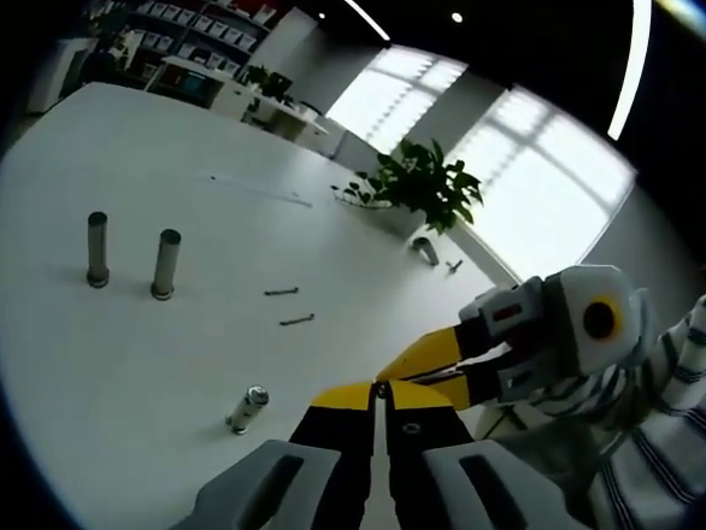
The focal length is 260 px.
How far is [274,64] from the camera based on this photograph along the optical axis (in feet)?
12.158

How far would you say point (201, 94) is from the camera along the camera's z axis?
3103 millimetres

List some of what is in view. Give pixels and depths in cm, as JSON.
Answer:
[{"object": "pins", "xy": [164, 264], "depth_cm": 17.2}, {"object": "potted plant", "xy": [419, 187], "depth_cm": 84.5}]

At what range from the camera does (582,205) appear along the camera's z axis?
1.625m

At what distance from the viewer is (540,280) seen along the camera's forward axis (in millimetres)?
142

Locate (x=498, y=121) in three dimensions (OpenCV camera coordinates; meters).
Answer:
(1.537, -1.598, 2.141)

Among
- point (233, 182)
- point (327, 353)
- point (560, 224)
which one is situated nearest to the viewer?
point (327, 353)

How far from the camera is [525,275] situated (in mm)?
2007

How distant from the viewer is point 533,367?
0.124m

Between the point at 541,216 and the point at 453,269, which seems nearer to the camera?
the point at 453,269

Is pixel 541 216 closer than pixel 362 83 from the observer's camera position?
Yes

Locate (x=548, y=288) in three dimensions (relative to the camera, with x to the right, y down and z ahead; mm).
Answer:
(131, 15, 135)

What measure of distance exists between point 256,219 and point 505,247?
7.816ft

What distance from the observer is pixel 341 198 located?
807mm

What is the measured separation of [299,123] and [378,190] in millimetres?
2731

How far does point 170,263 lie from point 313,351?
0.173 metres

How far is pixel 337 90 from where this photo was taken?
3.746 meters
